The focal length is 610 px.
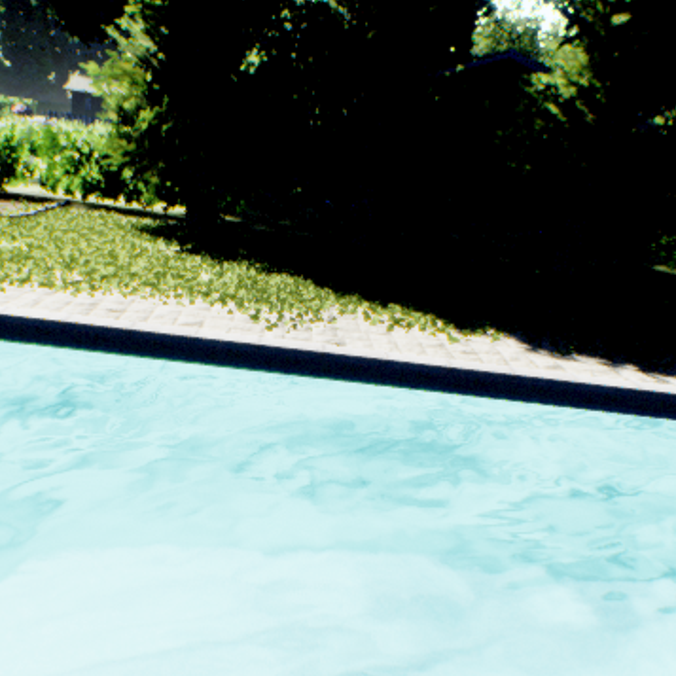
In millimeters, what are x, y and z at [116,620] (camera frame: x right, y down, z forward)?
(-2567, 3273, 6399)

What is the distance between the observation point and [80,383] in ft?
25.6

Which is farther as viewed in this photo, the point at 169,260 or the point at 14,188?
the point at 14,188

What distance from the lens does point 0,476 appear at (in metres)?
8.12

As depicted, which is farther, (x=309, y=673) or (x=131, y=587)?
(x=131, y=587)

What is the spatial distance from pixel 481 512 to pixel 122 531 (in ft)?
17.1

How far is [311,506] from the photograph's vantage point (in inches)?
340

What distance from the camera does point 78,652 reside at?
232 inches

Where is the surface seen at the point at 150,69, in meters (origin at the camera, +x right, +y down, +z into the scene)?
(-4.60, -6.34, 15.21)

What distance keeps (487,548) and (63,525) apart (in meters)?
6.08

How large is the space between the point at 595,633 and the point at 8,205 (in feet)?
52.0

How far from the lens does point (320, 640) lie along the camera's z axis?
257 inches

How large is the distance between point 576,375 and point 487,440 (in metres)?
1.42

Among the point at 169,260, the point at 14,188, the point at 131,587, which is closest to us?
the point at 131,587

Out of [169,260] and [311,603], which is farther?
[169,260]

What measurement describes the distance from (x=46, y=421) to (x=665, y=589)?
8704mm

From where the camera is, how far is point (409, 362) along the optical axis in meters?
8.02

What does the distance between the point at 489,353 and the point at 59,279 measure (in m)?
6.71

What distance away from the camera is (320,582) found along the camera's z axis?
7.49 metres

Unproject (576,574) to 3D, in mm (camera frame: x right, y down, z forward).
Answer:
(3228, 3281, 8319)

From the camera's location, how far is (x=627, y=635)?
287 inches

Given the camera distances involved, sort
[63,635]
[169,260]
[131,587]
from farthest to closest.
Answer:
[169,260] > [131,587] > [63,635]

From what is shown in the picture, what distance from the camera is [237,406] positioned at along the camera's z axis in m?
8.08
